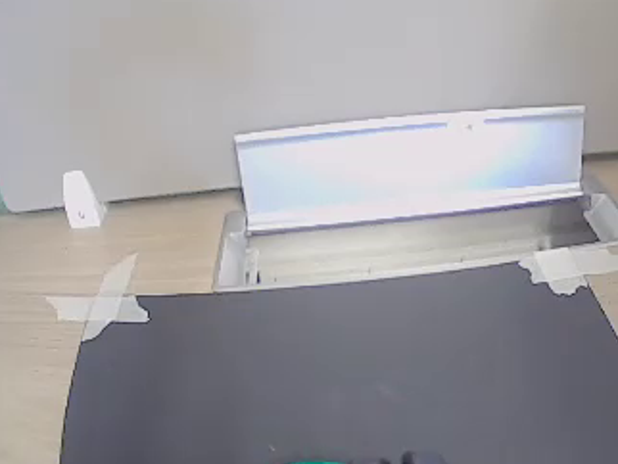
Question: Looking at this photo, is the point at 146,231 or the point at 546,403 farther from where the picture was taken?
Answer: the point at 146,231

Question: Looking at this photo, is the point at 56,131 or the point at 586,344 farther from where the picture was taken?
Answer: the point at 56,131

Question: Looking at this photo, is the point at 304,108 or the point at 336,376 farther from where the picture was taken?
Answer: the point at 304,108

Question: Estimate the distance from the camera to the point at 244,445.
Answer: approx. 29.0 centimetres

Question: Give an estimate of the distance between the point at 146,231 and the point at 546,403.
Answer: approx. 37.1 centimetres

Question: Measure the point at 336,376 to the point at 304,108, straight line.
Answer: approx. 23.1 centimetres

